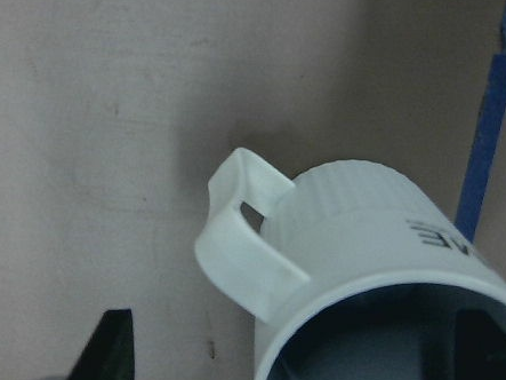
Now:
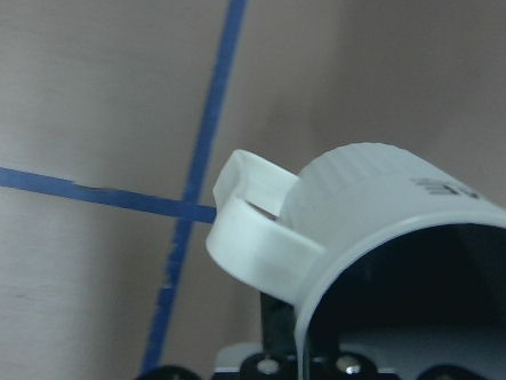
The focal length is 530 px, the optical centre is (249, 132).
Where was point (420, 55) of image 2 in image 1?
out of view
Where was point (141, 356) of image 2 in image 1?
[465, 157]
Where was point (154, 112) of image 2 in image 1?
out of view
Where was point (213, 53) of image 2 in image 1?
out of view
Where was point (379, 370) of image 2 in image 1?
on the gripper
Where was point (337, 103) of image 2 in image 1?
out of view
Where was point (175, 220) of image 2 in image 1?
out of view
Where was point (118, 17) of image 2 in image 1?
out of view
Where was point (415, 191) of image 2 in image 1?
moved
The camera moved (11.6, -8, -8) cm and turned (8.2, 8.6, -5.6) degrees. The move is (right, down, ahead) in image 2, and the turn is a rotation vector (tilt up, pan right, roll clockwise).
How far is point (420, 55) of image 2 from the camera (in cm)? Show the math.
In image 1: out of view, so can't triangulate
Depth ≈ 30.4 cm
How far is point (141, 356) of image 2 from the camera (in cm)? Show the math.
In image 1: (465, 157)
Lens distortion: small
With the camera's turn undone = (465, 157) rotated by (-8.2, -8.6, 5.6) degrees = (373, 248)
Shift in x = 373 - 141 = 232 px
Pixels from centre = 373 - 249 = 124 px
Depth = (focal length × move right - pixels from centre × move ahead) / shift = (530 × 11.6 - 124 × (-8)) / 232 = (6148 - (-992)) / 232 = 7140 / 232 = 30.8 cm
